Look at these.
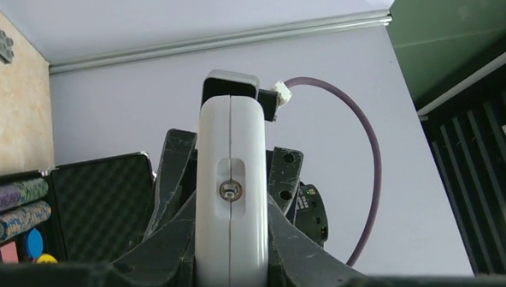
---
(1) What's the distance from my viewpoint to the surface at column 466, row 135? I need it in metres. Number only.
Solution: 2.467
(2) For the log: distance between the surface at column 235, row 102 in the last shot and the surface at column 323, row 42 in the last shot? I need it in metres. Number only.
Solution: 1.013
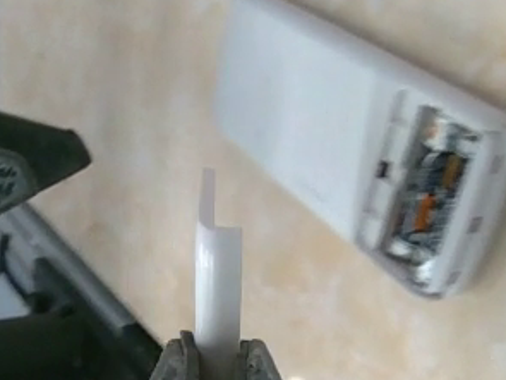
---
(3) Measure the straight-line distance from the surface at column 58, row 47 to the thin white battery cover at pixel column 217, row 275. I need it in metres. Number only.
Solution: 0.400
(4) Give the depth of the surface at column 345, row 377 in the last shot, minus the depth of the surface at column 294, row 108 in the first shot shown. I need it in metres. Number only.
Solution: -0.739
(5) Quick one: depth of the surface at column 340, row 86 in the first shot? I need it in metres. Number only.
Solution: 1.020
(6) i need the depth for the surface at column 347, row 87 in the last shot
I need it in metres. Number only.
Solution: 0.218
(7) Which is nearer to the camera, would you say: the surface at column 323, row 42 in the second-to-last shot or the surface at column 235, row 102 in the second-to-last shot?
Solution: surface at column 235, row 102 in the second-to-last shot
